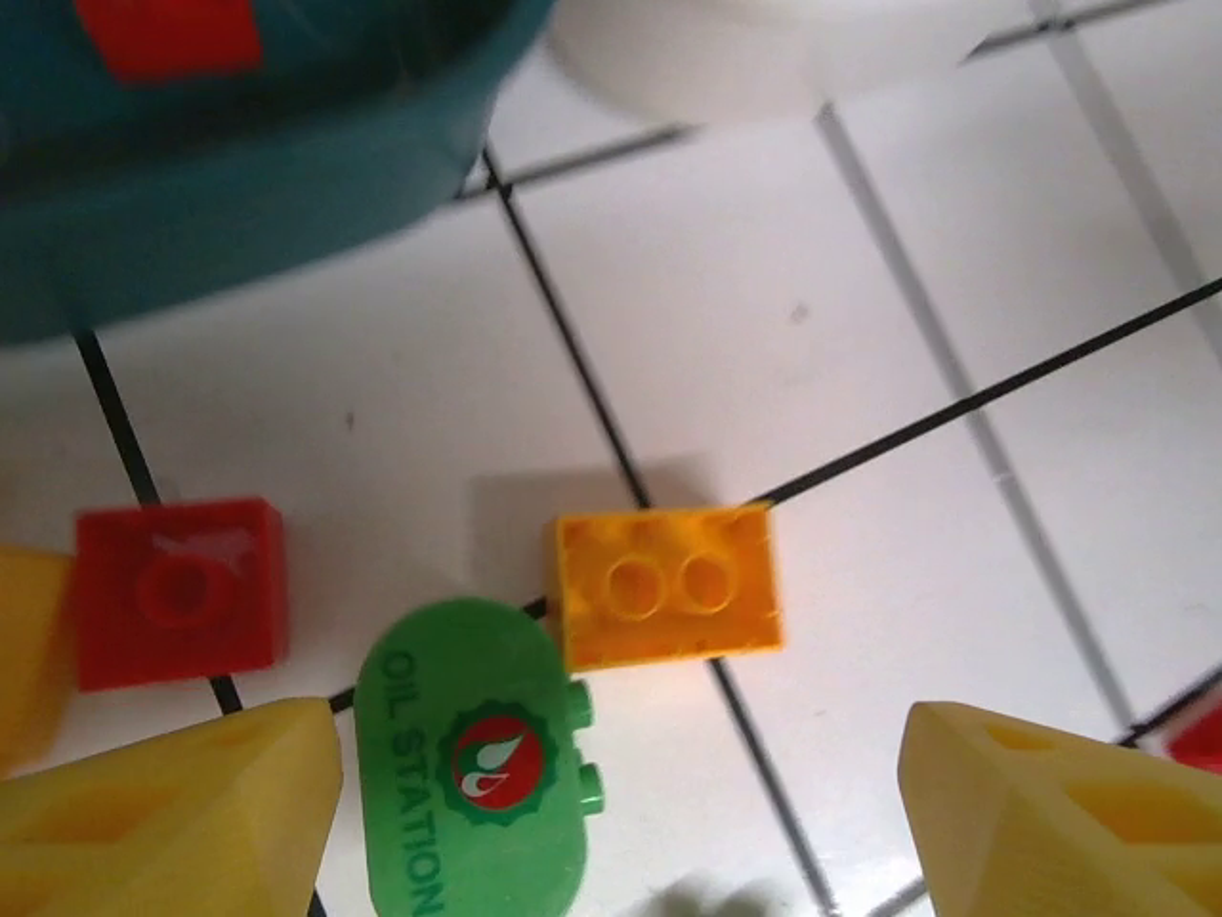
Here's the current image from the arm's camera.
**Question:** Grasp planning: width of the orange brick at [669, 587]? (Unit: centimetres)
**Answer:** 3.1 cm

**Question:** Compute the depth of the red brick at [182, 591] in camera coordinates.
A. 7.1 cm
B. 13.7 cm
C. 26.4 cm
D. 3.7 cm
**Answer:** B. 13.7 cm

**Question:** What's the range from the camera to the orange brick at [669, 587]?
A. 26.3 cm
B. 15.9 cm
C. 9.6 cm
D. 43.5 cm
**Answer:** B. 15.9 cm

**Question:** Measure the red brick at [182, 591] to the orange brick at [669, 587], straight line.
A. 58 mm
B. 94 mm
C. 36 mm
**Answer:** B. 94 mm

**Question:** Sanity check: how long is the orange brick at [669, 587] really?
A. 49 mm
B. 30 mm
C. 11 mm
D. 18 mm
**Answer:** A. 49 mm

